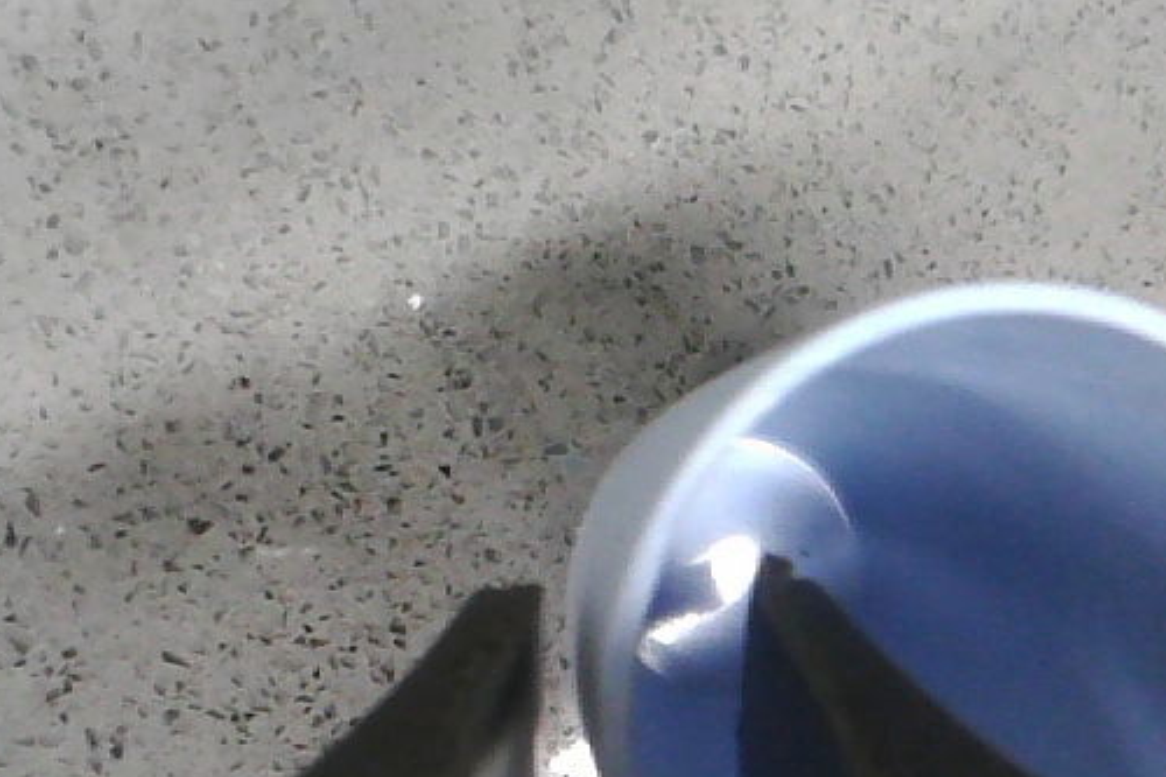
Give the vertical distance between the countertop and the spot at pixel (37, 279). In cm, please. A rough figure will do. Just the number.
0
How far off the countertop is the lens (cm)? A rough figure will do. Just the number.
20
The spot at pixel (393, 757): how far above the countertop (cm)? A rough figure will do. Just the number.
11
